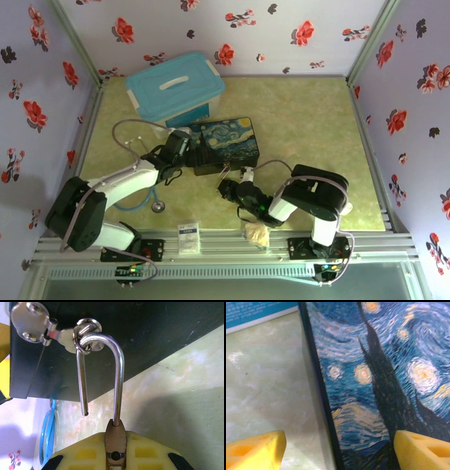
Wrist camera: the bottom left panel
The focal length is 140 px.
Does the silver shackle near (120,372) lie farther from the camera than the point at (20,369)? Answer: No.
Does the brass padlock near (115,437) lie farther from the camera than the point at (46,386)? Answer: No.
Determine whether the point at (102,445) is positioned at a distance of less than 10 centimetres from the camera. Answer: Yes.
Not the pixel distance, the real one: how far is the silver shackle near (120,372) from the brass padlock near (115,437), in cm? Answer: 3.7
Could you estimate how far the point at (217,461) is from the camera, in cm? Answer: 6.1
